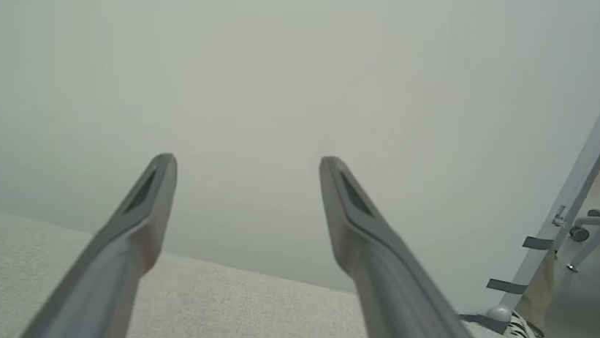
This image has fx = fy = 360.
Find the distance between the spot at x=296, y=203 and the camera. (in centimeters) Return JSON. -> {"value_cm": 63.0}
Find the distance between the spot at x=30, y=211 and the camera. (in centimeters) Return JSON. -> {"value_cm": 65.1}
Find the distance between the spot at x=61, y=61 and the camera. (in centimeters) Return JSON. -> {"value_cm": 53.0}
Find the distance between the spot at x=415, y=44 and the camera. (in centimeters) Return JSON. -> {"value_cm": 52.6}
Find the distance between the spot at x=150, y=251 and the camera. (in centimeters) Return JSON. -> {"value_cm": 8.4}
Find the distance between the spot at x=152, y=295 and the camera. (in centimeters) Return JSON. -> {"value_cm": 35.5}
